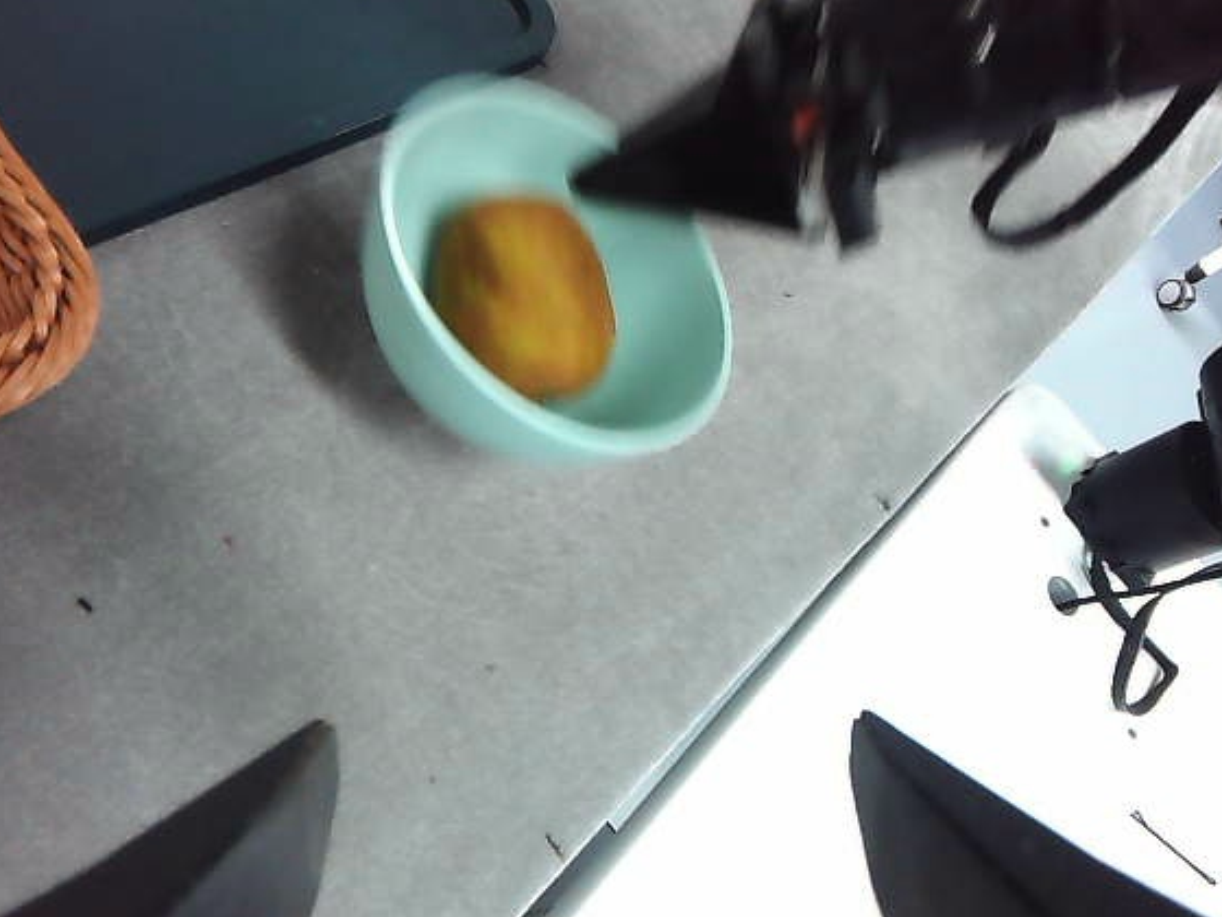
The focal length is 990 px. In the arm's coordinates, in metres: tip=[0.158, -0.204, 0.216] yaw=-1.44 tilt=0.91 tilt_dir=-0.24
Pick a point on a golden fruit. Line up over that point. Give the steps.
Golden fruit: at (520, 295)
Where the gripper would land: (312, 900)
Gap right in the picture ≈ 0.033 m
Gap up in the picture ≈ 0.179 m
Picture right, in the arm's axes = (cos(yaw), sin(yaw)) = (cos(-1.44), sin(-1.44)) = (0.130, -0.991)
Picture up, in the arm's axes = (-sin(yaw), cos(yaw)) = (0.991, 0.130)
Move = gap right * picture right + gap up * picture up = 0.033 * (0.130, -0.991) + 0.179 * (0.991, 0.130) = (0.182, -0.009) m
Target = tip + move = (0.158, -0.204) + (0.182, -0.009) = (0.340, -0.213) m
Length of the move = sqrt(0.182^2 + (-0.009)^2) = 0.182 m
Already lined up (within 0.02 m)? 0.182 >= 0.02, so no
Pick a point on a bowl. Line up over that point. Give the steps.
Bowl: at (644, 407)
Where the gripper would land: (312, 900)
Gap right in the picture ≈ 0.087 m
Gap up in the picture ≈ 0.161 m
Picture right, in the arm's axes = (cos(yaw), sin(yaw)) = (cos(-1.44), sin(-1.44)) = (0.130, -0.991)
Picture up, in the arm's axes = (-sin(yaw), cos(yaw)) = (0.991, 0.130)
Move = gap right * picture right + gap up * picture up = 0.087 * (0.130, -0.991) + 0.161 * (0.991, 0.130) = (0.171, -0.065) m
Target = tip + move = (0.158, -0.204) + (0.171, -0.065) = (0.329, -0.269) m
Length of the move = sqrt(0.171^2 + (-0.065)^2) = 0.183 m
Already lined up (within 0.02 m)? 0.183 >= 0.02, so no
